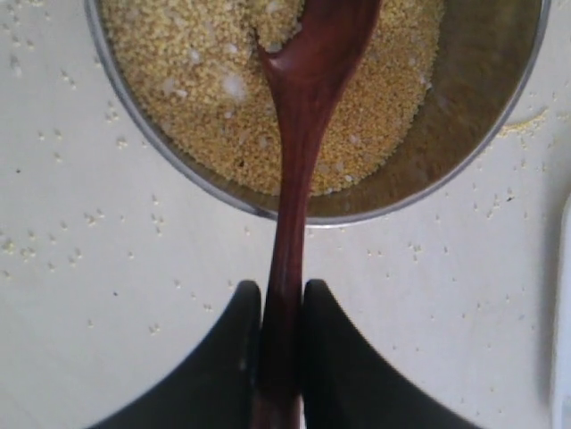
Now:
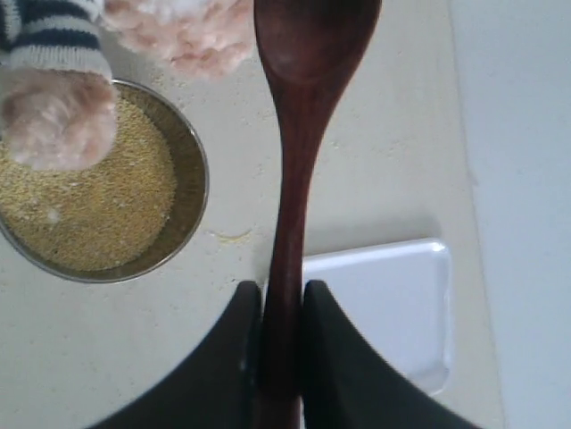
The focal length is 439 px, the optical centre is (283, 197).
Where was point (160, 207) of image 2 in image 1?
[418, 63]
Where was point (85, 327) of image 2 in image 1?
hidden
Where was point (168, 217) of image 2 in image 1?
[428, 86]
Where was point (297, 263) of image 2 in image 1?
moved
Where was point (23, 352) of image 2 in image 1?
[200, 321]
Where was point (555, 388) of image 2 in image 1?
out of view
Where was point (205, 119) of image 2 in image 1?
out of view
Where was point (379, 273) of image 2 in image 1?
out of view
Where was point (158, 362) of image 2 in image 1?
[392, 330]
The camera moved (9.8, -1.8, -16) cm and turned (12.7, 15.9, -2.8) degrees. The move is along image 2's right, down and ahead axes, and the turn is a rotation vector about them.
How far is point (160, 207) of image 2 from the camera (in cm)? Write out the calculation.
In image 1: (418, 63)
Lens distortion: small
Corrected for the turn = (418, 63) rotated by (-12.7, -15.9, 2.8) degrees = (293, 172)
Parallax in x = 293 − 160 = 133 px
Pixels from centre = 293 − 283 = 10 px
Depth = (focal length × move right − pixels from centre × move ahead) / parallax = (439 × 9.8 − 10 × (-16)) / 133 = (4302.2 − (-160)) / 133 = 4462.2 / 133 = 33.6 cm
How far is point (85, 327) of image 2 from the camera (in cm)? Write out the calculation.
In image 1: hidden, so can't triangulate
Depth by eye ≈ 35.4 cm
